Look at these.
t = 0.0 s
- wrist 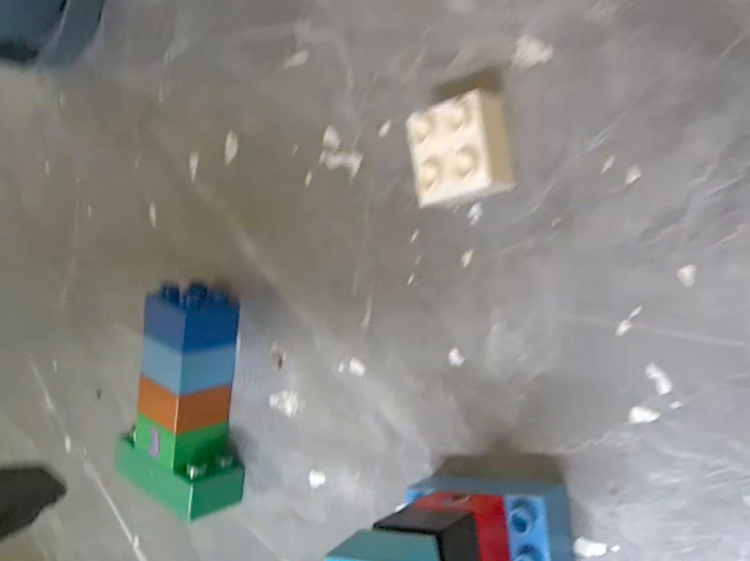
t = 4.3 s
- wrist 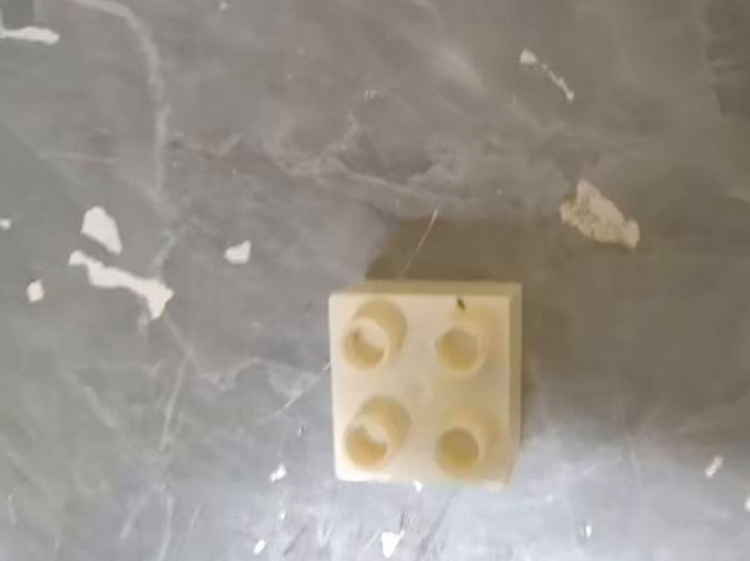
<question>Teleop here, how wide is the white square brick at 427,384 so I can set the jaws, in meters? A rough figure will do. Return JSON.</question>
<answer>{"estimate_m": 0.03}</answer>
